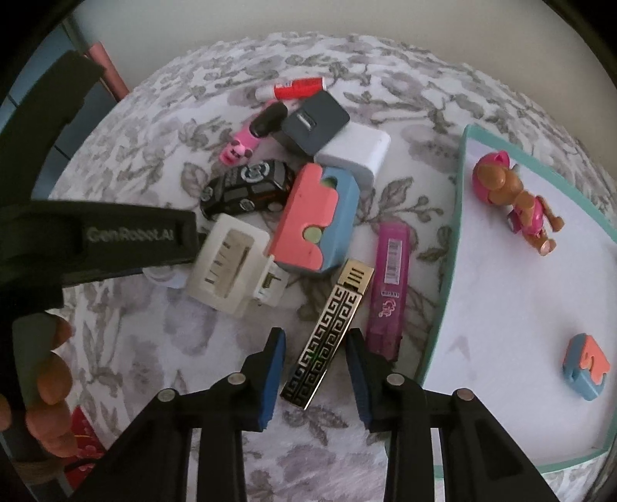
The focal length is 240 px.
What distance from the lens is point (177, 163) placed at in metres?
0.193

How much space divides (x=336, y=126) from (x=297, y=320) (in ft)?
0.409

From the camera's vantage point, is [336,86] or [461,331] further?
[336,86]

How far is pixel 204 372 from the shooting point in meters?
0.130

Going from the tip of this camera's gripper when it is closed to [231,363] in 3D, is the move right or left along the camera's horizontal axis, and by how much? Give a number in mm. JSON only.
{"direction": "left", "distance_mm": 50}

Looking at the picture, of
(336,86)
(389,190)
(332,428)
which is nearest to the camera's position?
(332,428)

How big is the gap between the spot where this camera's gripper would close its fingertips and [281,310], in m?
0.025

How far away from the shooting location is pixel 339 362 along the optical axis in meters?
0.123

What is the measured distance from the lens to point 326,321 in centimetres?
11.5

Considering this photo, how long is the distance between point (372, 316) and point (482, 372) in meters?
0.080

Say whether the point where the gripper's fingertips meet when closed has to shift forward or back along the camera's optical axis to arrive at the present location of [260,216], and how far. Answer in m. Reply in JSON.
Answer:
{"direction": "forward", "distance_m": 0.029}

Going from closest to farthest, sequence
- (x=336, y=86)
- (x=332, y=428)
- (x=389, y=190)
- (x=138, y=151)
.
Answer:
(x=332, y=428) < (x=389, y=190) < (x=336, y=86) < (x=138, y=151)

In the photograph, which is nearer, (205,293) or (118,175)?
(205,293)

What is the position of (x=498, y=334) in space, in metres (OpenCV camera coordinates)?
(0.114, 0.038, 0.110)

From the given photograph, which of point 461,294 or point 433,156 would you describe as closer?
point 461,294

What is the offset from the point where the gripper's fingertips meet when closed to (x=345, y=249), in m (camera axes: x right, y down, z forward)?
(0.017, -0.049, 0.004)

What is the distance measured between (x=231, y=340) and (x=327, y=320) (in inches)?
2.46

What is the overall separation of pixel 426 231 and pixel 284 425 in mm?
147

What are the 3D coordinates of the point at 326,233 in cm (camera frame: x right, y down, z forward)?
(0.7, -2.1, 12.7)

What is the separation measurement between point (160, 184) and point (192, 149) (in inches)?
1.92

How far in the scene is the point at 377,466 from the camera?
3.94 inches

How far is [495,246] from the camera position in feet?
0.413

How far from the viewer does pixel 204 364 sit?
0.132 meters

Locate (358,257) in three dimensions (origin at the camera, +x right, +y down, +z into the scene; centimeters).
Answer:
(2.7, -0.9, 14.0)

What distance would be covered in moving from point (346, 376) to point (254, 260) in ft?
0.263

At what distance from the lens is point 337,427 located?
0.367 ft

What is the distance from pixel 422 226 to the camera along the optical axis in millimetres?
141
